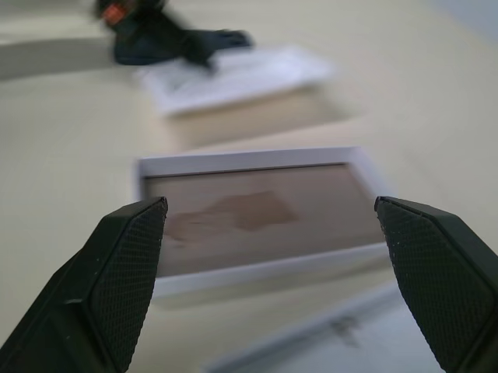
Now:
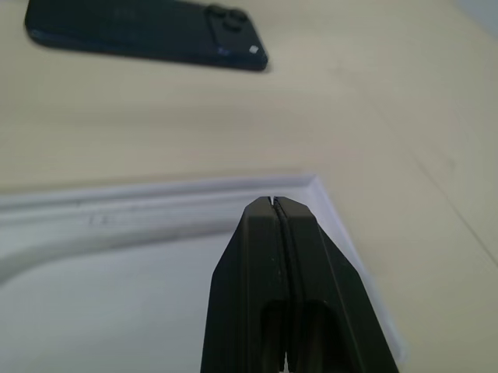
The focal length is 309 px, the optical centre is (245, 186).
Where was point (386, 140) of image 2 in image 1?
[343, 105]
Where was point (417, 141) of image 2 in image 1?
[369, 105]
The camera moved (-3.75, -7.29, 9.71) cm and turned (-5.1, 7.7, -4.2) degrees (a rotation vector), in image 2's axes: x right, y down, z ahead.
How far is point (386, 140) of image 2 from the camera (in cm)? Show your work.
In image 1: (343, 105)
Lens distortion: small
Without the rotation = (343, 105) rotated by (5.1, -7.7, 4.2) degrees = (307, 84)
Shift in x = 307 − 386 = -79 px
Pixels from centre = 307 − 245 = 62 px
Depth = (focal length × move right − pixels from centre × move ahead) ÷ shift = (309 × (-3.75) − 62 × 9.71) ÷ (-79) = (-1158.75 − 602.02) ÷ (-79) = -1760.77 ÷ (-79) = 22.3 cm
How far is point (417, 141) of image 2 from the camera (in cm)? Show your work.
In image 1: (369, 105)
Lens distortion: small
Without the rotation = (369, 105) rotated by (5.1, -7.7, 4.2) degrees = (332, 87)
Shift in x = 332 − 417 = -85 px
Pixels from centre = 332 − 245 = 87 px
Depth = (focal length × move right − pixels from centre × move ahead) ÷ shift = (309 × (-3.75) − 87 × 9.71) ÷ (-85) = (-1158.75 − 844.77) ÷ (-85) = -2003.52 ÷ (-85) = 23.6 cm
